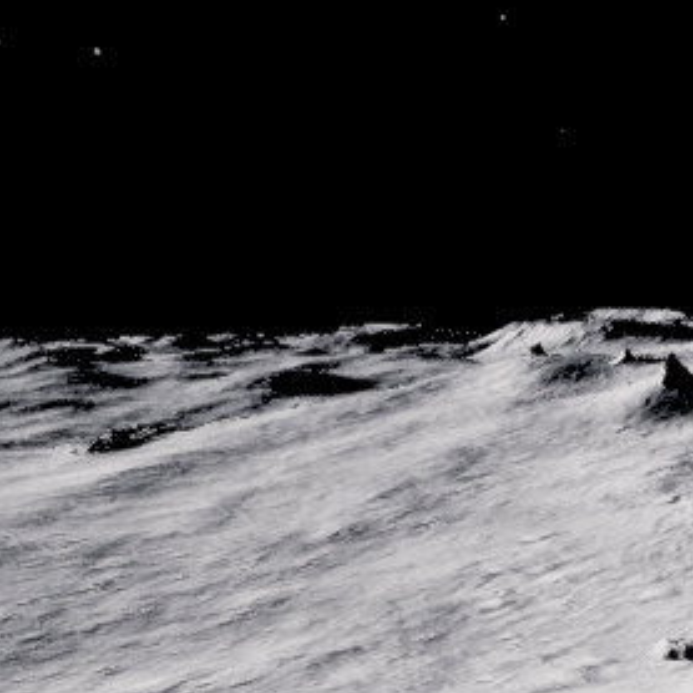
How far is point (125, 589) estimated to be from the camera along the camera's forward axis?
40.3 metres

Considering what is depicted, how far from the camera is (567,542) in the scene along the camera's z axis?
3881 centimetres

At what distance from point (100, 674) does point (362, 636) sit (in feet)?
33.1

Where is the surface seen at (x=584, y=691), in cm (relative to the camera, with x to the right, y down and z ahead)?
(678, 992, 2131)

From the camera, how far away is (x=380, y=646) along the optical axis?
2940cm

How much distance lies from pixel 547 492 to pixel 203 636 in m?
25.5

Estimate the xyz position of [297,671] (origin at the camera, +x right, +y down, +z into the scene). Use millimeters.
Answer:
(-1748, 12018, 27801)

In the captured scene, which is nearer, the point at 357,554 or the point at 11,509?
the point at 357,554

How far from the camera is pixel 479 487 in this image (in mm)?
53845

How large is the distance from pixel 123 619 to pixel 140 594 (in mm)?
3789

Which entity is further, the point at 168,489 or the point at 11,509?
the point at 168,489

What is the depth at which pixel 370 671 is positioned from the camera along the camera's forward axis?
2683 cm

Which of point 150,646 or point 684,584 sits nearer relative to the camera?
point 684,584

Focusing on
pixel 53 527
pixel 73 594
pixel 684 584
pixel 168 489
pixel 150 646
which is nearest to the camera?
pixel 684 584

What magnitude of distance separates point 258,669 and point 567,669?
11.5 meters

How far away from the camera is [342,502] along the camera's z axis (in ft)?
184

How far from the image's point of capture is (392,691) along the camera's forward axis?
80.0 feet

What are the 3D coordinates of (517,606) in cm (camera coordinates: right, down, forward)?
(700, 1082, 3115)

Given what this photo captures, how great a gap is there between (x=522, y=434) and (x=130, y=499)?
35.5 metres

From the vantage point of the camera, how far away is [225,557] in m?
45.4

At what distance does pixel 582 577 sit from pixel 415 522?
1529 cm

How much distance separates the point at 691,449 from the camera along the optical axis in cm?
5581

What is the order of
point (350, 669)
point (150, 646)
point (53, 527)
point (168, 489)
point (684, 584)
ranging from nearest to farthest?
point (350, 669), point (684, 584), point (150, 646), point (53, 527), point (168, 489)
